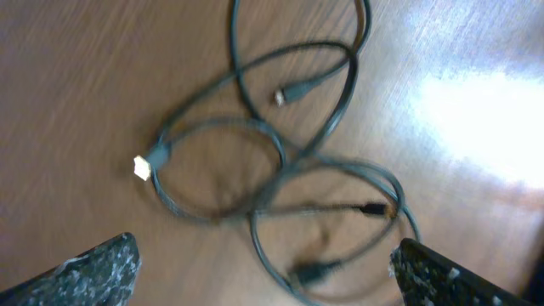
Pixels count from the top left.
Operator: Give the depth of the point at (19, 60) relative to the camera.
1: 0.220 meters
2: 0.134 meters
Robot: 1
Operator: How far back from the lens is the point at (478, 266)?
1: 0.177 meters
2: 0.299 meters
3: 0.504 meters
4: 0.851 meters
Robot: 2
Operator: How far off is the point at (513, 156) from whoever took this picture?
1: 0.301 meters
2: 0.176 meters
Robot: 1
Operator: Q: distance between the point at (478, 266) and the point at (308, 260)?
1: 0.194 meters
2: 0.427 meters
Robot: 1
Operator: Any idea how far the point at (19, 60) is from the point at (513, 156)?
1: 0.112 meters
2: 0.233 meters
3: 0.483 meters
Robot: 3
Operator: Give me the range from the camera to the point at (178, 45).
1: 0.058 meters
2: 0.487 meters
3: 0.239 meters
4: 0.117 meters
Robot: 3
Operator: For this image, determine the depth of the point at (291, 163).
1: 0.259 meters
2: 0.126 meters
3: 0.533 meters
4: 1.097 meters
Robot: 1
